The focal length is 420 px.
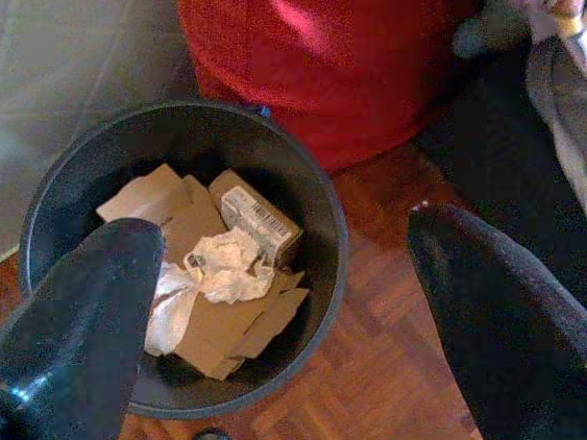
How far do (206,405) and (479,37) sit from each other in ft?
1.617

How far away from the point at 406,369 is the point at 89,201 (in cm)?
51.6

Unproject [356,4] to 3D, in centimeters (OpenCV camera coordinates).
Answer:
(5.0, -17.5, 34.2)

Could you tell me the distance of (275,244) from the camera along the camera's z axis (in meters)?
0.499

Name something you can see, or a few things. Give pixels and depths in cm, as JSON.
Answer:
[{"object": "small labelled box", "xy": [258, 220], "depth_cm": 51.4}, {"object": "black bin", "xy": [184, 258], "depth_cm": 51.0}, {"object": "parquet floor", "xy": [370, 383], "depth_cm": 65.3}]

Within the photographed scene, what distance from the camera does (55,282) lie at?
2.67 inches

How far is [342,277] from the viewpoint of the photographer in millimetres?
391

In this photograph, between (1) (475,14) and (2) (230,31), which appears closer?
(2) (230,31)

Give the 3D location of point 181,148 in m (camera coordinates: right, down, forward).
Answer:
(-0.127, -0.080, 0.475)

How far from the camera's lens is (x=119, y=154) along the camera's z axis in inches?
17.03

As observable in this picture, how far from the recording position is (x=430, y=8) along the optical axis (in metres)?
0.418

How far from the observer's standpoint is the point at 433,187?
0.725m

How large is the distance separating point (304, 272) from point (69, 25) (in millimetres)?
341

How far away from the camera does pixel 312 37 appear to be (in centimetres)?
35.5

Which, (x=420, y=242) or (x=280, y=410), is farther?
(x=280, y=410)

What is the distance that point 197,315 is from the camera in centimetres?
50.5

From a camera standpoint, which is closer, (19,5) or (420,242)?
(420,242)

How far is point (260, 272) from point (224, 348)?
3.88 inches
